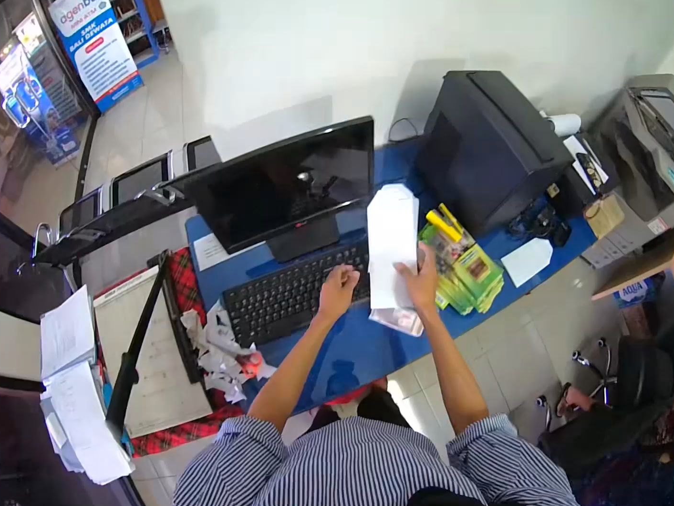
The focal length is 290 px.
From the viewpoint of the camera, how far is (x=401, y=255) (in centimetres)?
59.7

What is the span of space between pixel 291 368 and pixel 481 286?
1.536 ft

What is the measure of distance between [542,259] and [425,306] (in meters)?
0.537

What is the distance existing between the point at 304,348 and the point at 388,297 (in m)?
0.212

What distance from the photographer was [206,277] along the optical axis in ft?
2.357

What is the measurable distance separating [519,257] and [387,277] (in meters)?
0.451

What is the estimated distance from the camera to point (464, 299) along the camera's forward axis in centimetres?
63.6

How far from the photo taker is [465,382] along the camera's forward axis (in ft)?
1.308

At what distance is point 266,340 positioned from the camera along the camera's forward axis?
0.647 metres

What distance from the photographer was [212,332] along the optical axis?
654 mm

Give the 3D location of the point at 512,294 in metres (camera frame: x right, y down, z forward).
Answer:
(0.495, 0.116, 0.719)

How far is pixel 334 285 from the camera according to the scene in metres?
0.543

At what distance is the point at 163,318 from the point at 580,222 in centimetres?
133.8

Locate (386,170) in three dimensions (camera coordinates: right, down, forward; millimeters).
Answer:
(162, -275, 939)

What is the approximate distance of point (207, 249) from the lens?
0.730 m

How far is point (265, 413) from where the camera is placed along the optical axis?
0.369m

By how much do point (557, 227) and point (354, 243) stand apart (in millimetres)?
674

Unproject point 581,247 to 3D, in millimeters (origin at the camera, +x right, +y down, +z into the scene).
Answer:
(856, -26, 767)
